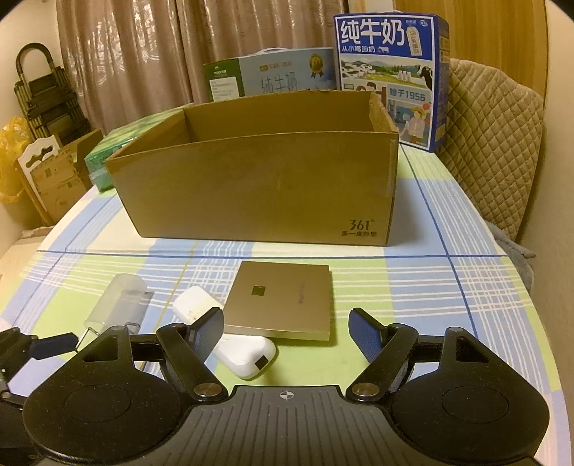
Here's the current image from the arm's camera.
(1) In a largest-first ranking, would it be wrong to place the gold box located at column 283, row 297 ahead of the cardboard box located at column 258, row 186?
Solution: yes
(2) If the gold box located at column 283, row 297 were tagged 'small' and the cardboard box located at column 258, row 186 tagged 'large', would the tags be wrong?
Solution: no
